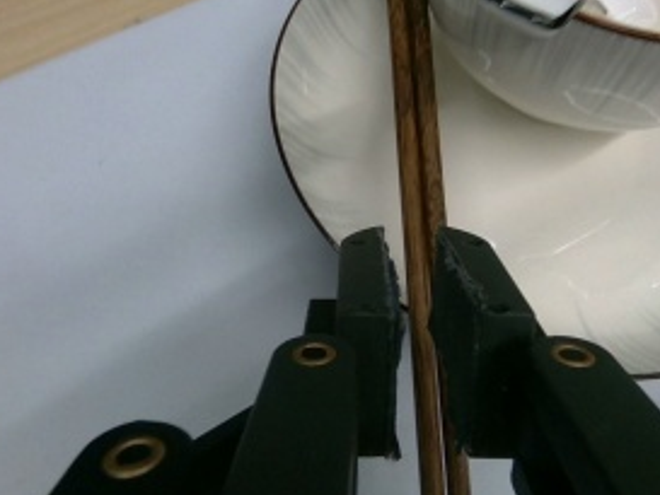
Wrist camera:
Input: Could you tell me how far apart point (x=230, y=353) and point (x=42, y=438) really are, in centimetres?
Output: 5.4 centimetres
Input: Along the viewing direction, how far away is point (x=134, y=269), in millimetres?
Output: 168 millimetres
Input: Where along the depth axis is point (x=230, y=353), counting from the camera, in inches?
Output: 6.2 inches
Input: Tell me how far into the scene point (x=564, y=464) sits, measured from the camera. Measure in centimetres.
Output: 5.5 centimetres
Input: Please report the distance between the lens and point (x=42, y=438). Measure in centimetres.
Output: 14.9 centimetres
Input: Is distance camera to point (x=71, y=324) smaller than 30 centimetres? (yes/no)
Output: yes
